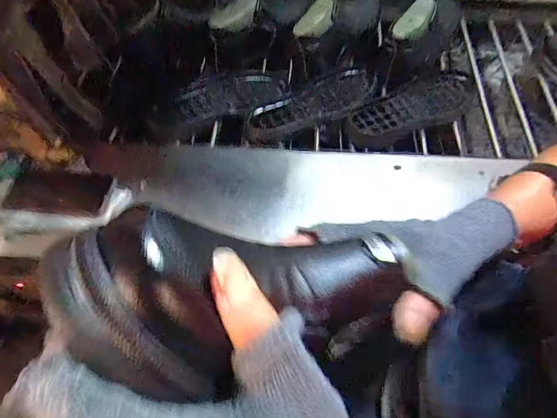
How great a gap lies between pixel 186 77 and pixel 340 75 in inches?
11.73

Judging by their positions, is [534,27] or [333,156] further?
[534,27]

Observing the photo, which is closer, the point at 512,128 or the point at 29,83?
the point at 29,83

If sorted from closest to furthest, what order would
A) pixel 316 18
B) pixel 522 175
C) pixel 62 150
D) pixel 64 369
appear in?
pixel 64 369 → pixel 522 175 → pixel 62 150 → pixel 316 18

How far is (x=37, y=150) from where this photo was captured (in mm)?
611

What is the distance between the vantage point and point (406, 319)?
239 mm

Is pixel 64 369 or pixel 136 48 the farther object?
pixel 136 48

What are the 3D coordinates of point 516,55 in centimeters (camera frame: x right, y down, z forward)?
(55.0, -35.5, 85.4)

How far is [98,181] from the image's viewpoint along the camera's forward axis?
624mm

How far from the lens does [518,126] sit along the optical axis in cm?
78.6

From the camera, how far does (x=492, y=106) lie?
802 millimetres

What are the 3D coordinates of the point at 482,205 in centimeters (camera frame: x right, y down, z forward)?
(17.8, -0.3, 32.2)

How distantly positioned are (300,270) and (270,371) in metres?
0.08

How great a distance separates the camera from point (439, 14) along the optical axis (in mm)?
700

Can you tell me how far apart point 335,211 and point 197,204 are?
0.22 meters

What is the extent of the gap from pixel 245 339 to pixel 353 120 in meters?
0.58

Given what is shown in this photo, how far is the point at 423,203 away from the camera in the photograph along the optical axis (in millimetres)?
606

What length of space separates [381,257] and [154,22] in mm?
606

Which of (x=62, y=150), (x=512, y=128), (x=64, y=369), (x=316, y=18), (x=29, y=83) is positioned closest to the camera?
(x=64, y=369)

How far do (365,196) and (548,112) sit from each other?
465 millimetres

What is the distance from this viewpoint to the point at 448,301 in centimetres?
24.3

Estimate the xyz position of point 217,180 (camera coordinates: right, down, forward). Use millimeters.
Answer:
(-99, -47, 607)

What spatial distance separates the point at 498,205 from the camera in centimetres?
31.9
